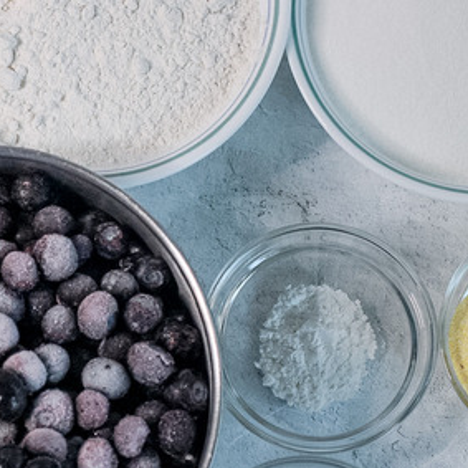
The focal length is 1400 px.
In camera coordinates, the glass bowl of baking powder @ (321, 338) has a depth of 50 cm.
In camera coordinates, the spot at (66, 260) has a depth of 46 cm.
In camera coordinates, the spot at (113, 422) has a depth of 46 cm.
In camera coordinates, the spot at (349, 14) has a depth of 52 cm.
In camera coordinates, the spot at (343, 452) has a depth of 52 cm.
